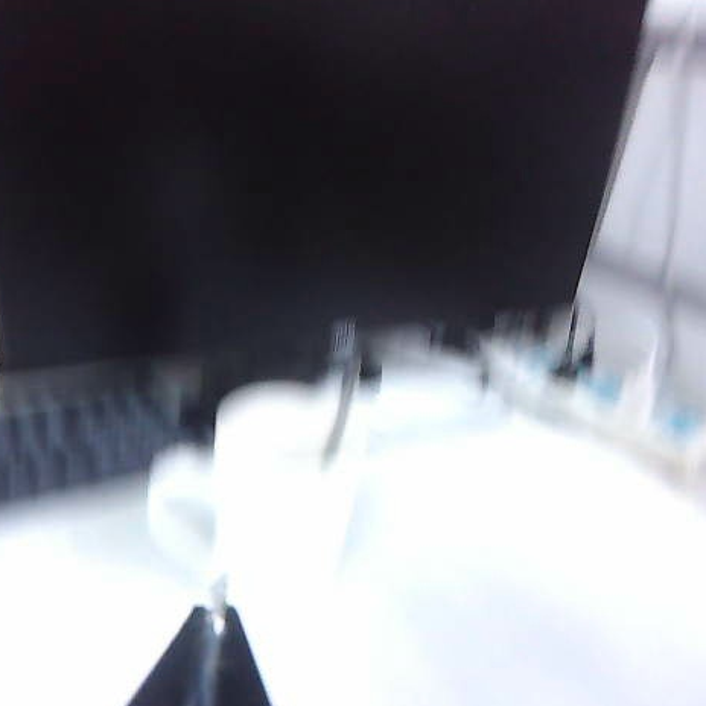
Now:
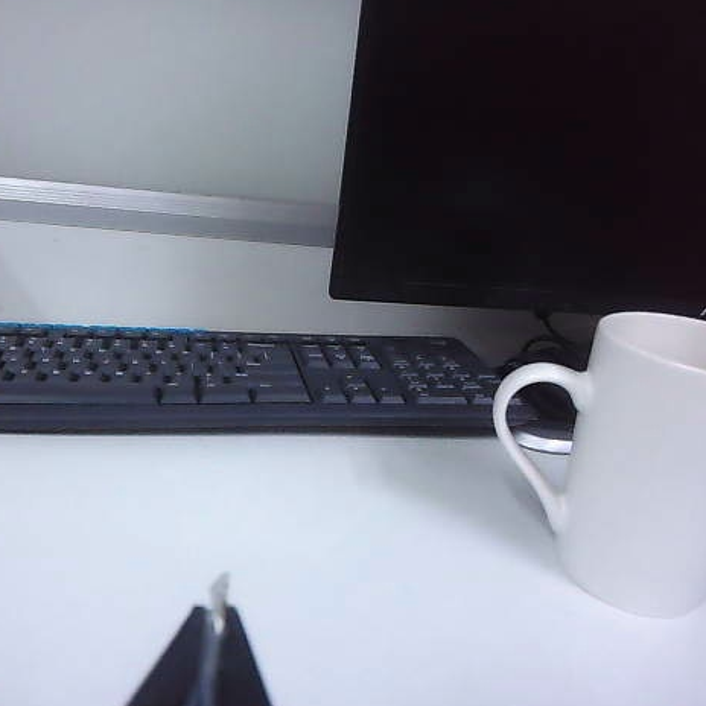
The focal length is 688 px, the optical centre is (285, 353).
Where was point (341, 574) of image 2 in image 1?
[35, 682]
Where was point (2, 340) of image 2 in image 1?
out of view
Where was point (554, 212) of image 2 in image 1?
[195, 281]
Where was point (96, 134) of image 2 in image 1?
out of view
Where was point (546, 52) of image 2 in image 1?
[157, 153]
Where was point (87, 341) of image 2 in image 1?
out of view
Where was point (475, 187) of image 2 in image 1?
[120, 272]
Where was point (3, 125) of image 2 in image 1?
out of view
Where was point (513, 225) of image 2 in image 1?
[162, 297]
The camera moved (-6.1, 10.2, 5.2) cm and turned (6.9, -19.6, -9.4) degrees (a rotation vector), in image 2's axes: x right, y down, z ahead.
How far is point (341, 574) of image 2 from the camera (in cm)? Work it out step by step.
In image 1: (35, 682)
Lens distortion: small
With the camera's turn undone = (35, 682) rotated by (-6.9, 19.6, 9.4) degrees = (217, 734)
Shift in y = 734 - 574 = 160 px
Pixels from centre = 734 - 353 = 381 px
Depth = (focal length · move down - pixels from centre · move ahead) / shift = (688 · 10.2 - 381 · 5.2) / 160 = (7017.6 - 1981.2) / 160 = 5036.4 / 160 = 31.5 cm
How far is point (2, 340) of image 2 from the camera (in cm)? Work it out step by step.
In image 1: out of view, so can't triangulate
Estimated depth ≈ 46.8 cm
